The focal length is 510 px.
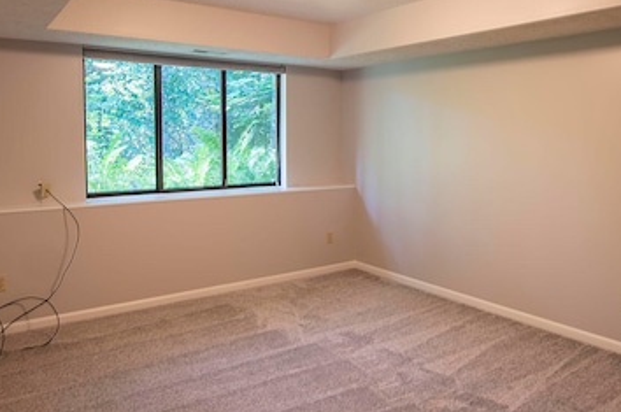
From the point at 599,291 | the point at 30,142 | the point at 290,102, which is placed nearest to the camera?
the point at 599,291

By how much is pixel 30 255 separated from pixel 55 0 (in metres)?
1.95

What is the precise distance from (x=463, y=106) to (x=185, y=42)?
2191mm

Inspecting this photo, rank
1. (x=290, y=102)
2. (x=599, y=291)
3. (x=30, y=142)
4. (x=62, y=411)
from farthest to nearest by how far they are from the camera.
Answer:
1. (x=290, y=102)
2. (x=30, y=142)
3. (x=599, y=291)
4. (x=62, y=411)

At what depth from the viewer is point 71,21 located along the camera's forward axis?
3.24 metres

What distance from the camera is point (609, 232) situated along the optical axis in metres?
3.11

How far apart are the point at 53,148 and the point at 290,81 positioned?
6.90 feet

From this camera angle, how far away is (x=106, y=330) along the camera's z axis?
3767 millimetres

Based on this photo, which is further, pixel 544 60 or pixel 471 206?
pixel 471 206

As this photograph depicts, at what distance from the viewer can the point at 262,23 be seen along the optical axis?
393 centimetres

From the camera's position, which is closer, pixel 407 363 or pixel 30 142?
pixel 407 363

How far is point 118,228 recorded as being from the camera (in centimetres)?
405

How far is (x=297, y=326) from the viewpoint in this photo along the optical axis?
3733 mm

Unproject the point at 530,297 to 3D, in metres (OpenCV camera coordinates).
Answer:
(1.60, 0.65, 3.62)

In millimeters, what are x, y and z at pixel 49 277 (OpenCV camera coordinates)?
(-1841, 491, 3861)

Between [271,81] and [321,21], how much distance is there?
0.93m

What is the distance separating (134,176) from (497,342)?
313 cm

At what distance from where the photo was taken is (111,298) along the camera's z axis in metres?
4.09

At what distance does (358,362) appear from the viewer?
315 cm

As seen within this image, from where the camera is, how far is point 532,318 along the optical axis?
11.9ft

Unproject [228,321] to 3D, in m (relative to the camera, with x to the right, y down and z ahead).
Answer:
(-0.58, 0.83, 3.87)

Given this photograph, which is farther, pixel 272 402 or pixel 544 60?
pixel 544 60

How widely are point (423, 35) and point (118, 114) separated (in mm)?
2551
